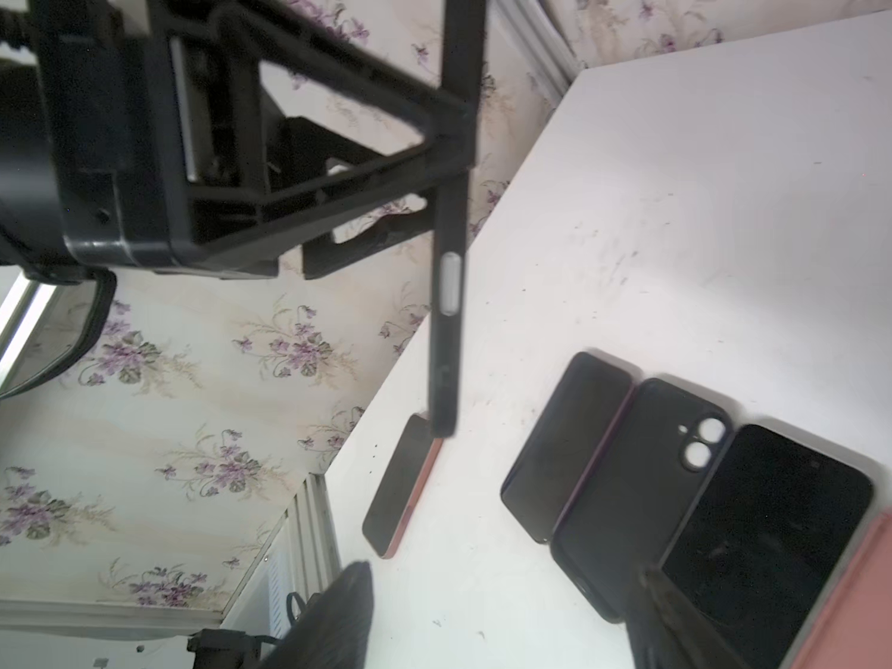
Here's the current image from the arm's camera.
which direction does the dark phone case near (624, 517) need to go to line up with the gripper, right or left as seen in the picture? left
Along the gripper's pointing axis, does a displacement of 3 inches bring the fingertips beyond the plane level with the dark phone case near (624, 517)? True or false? False.
